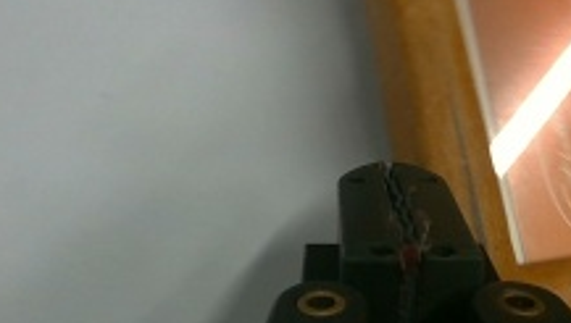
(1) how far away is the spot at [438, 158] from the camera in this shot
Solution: 104 mm
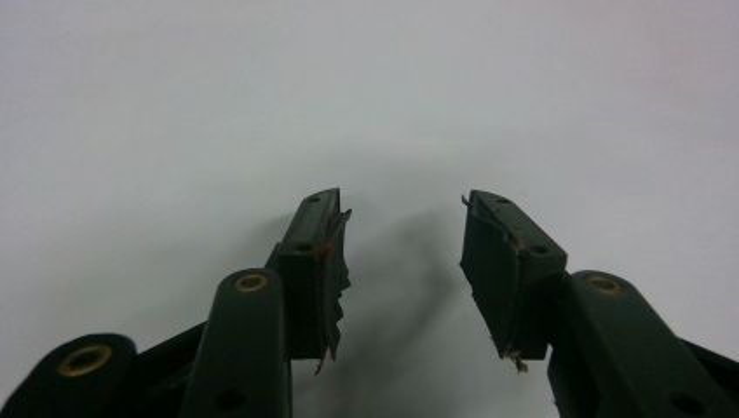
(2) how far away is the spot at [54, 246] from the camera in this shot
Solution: 117 mm
